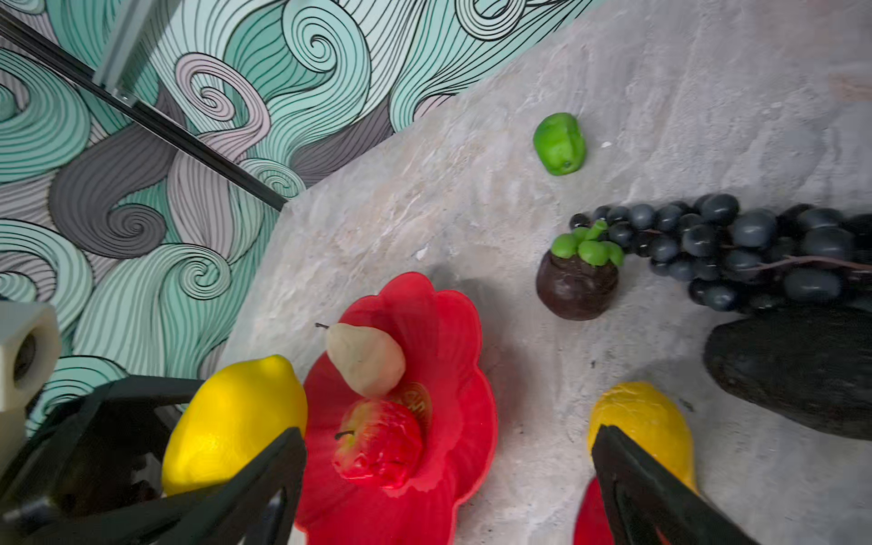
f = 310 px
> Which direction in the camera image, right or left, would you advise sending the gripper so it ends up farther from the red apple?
right
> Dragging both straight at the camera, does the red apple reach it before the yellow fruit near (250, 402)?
no
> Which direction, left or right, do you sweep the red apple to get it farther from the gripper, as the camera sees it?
left
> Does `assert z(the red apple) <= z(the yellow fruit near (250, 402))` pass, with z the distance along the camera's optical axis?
no
